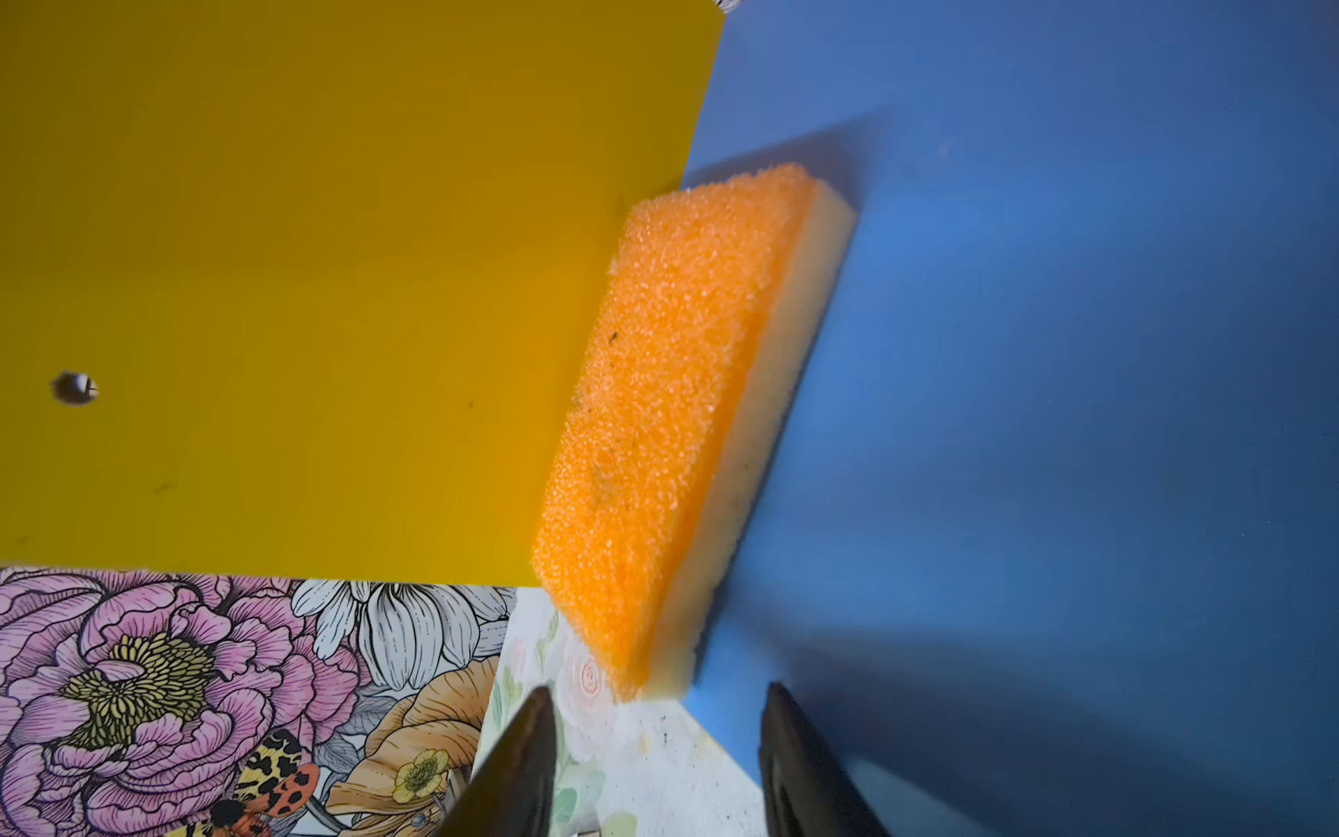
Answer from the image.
In the real world, the longest dimension of the sponge is about 11.4 centimeters.
